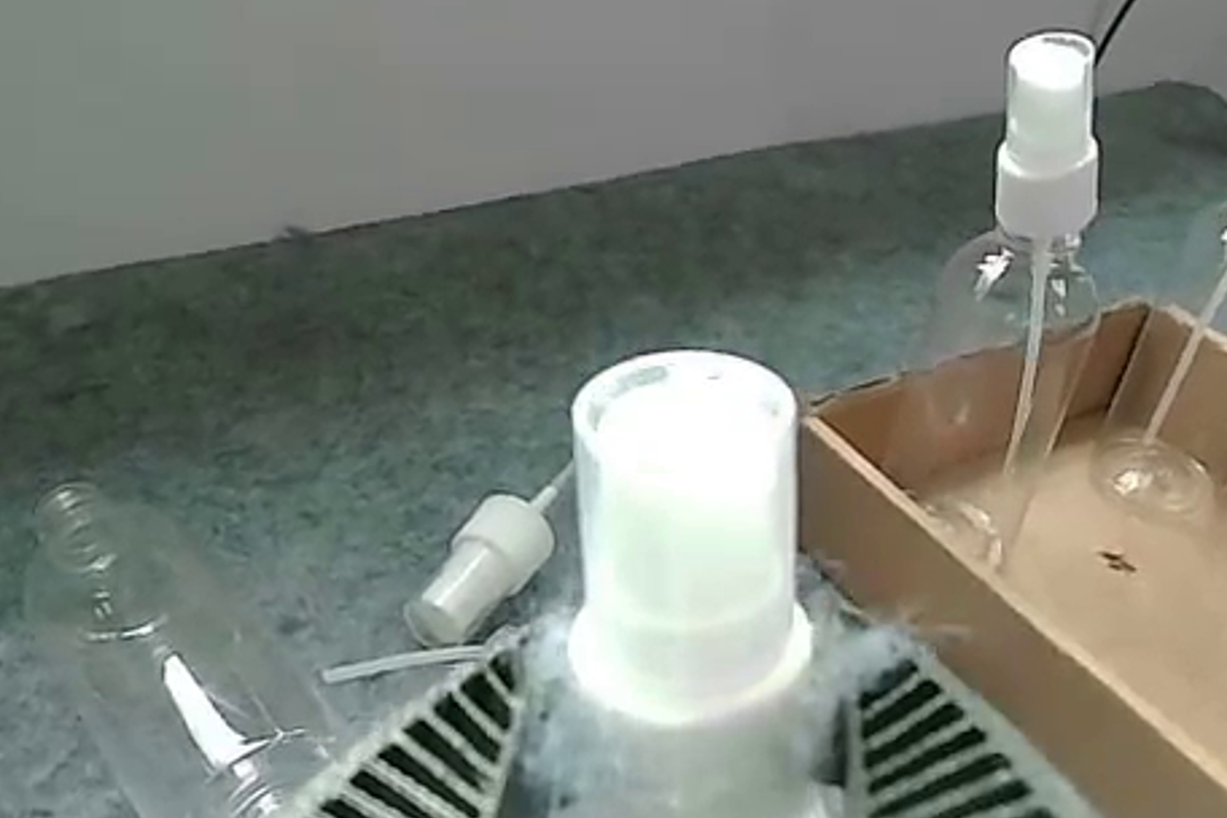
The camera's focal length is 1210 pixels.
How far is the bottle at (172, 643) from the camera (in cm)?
29.8
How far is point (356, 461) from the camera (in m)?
0.37
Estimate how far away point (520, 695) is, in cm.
11.5
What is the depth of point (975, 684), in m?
0.31
